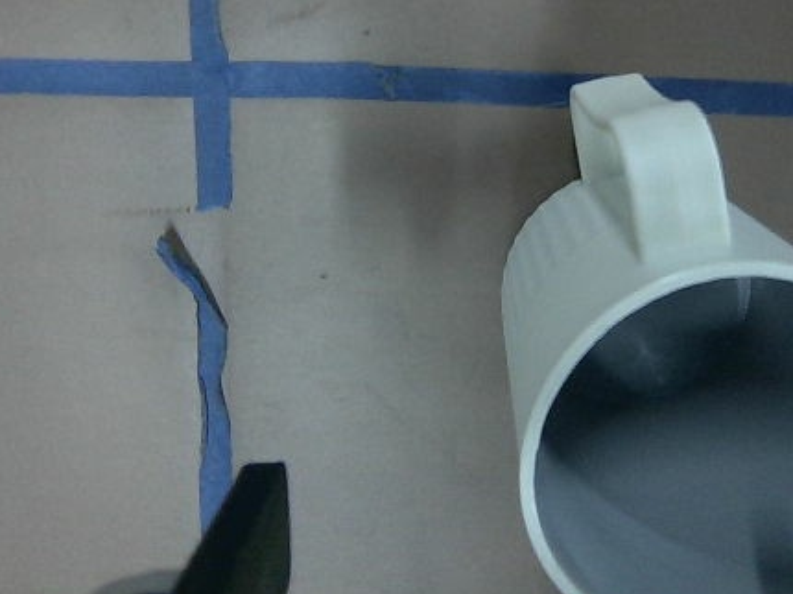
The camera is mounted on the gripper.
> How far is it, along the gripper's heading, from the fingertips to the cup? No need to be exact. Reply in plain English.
Looks like 10 cm.
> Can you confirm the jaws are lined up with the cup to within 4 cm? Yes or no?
No.
